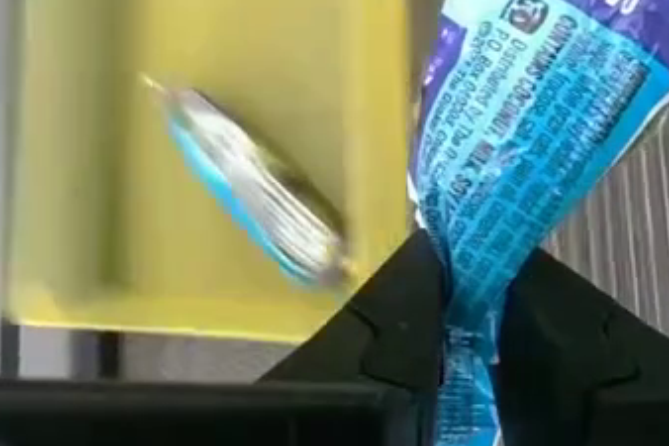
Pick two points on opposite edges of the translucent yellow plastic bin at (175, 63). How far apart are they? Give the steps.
Physical span: about 19.3 cm
Opposite edges: (16, 63), (406, 63)
Span in the image = 406 - 16 = 390 px
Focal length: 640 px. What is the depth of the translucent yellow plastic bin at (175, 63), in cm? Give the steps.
Distance = focal length * physical span / span in the image = 640 * 19.3 / 390 = 31.7 cm
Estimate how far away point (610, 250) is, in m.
0.249
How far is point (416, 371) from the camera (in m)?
0.061
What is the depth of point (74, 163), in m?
0.332
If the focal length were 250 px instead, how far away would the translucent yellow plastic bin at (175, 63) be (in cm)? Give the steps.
Distance = focal length * physical span / span in the image = 250 * 19.3 / 390 = 12.4 cm
